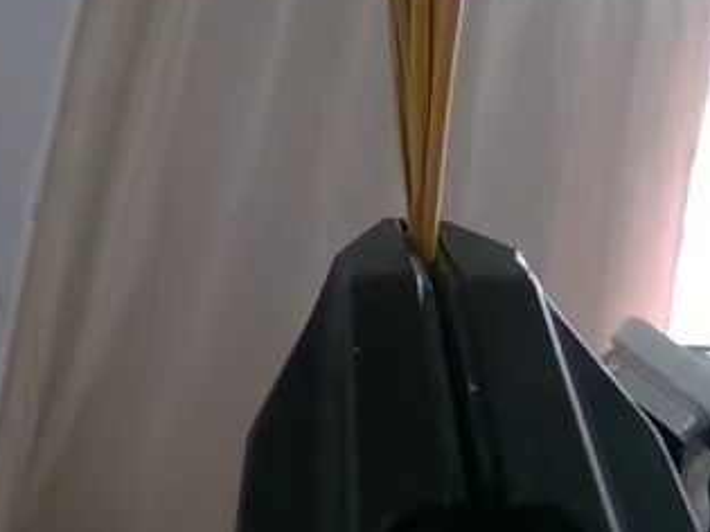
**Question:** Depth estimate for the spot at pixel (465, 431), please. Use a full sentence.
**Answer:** The distance between the lens and the spot at pixel (465, 431) is 0.07 metres.

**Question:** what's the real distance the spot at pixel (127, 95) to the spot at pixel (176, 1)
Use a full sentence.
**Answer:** Measured in 3D, the distance from the spot at pixel (127, 95) to the spot at pixel (176, 1) is 0.15 metres.

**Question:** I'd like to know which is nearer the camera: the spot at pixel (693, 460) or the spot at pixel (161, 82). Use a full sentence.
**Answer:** Comparing how far the spot at pixel (693, 460) and the spot at pixel (161, 82) are from the camera, the nearer is the spot at pixel (693, 460).

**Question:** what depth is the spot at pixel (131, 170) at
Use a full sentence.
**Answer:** From the lens, the spot at pixel (131, 170) is about 1.25 metres away.

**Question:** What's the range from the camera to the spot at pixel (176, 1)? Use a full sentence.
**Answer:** The spot at pixel (176, 1) appears at a camera distance of 1.23 metres.

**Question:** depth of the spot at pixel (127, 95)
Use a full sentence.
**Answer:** The camera is separated from the spot at pixel (127, 95) by 1.23 metres.

